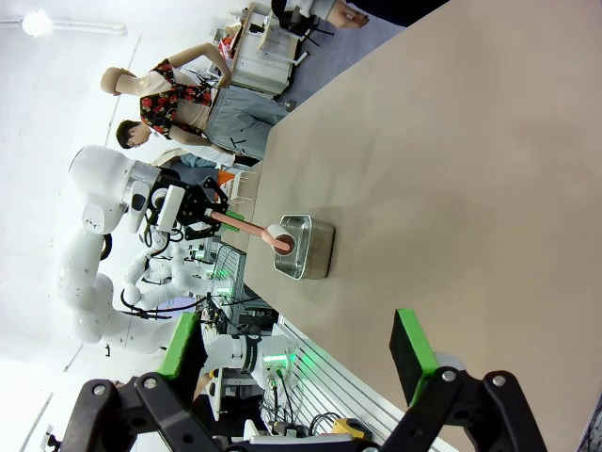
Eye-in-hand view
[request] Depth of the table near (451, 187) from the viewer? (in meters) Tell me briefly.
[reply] Around 0.388 m.
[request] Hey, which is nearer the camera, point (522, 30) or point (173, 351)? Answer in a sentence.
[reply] That's point (173, 351).
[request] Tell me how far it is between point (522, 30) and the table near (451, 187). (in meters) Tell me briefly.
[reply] Close to 0.221 m.
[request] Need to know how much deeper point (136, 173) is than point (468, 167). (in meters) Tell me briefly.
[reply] Just about 0.199 m.
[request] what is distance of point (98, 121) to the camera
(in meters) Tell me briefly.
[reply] Maybe 3.898 m.
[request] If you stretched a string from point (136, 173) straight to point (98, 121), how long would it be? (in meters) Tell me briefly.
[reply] Best guess: 4.381 m.
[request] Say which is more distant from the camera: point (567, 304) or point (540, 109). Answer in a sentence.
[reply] Point (540, 109) lies farther out.
